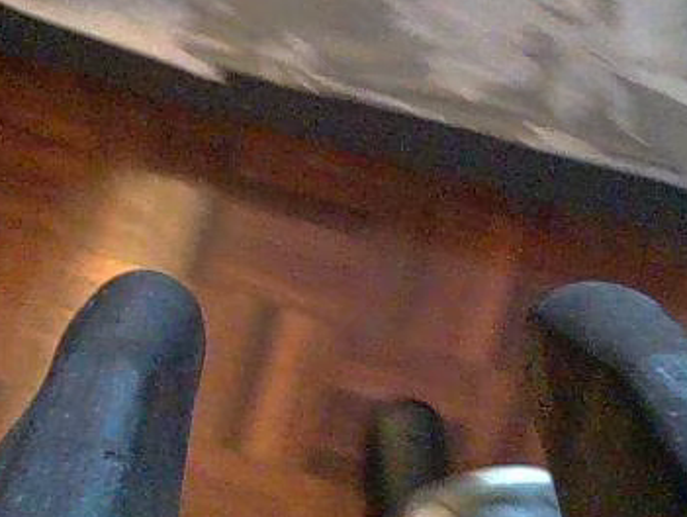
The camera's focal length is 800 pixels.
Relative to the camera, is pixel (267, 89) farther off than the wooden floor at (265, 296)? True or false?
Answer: False
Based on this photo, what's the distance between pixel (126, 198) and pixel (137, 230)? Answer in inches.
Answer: 1.1 inches
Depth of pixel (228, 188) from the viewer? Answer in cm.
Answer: 66.8 centimeters
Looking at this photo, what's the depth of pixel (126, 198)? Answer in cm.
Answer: 66.0 centimeters
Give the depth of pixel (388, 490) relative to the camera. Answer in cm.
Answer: 61.3 centimeters
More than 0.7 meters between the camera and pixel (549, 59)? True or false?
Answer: False
